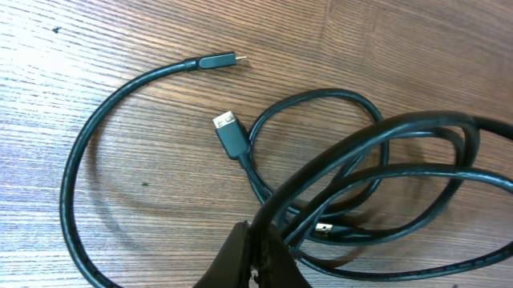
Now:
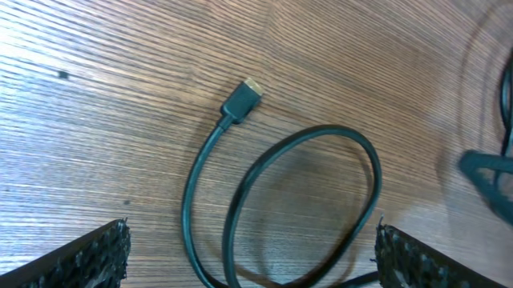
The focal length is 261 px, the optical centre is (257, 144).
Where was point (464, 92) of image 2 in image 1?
out of view
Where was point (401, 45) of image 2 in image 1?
[484, 52]
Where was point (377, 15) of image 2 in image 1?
[460, 29]
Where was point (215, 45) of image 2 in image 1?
[326, 76]
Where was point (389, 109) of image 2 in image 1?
[475, 113]
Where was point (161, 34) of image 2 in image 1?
[287, 72]
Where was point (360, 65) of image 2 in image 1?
[446, 76]
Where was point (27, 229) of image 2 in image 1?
[202, 230]
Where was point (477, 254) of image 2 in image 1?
out of view
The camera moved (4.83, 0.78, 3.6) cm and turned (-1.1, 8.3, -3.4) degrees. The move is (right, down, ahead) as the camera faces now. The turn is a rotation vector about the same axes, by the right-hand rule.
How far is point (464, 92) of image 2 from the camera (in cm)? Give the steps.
In image 1: out of view, so can't triangulate
Depth ≈ 24.4 cm
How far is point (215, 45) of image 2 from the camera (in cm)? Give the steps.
In image 1: (326, 76)
Lens distortion: small
With the camera's turn undone = (326, 76) rotated by (1.1, -8.3, 3.4) degrees = (291, 76)
Parallax in x = 291 - 215 = 76 px
Pixels from centre = 291 - 257 = 34 px
Depth = (focal length · move right - pixels from centre · move ahead) / parallax = (261 · 4.83 - 34 · 3.6) / 76 = (1260.63 - 122.4) / 76 = 1138.23 / 76 = 15.0 cm
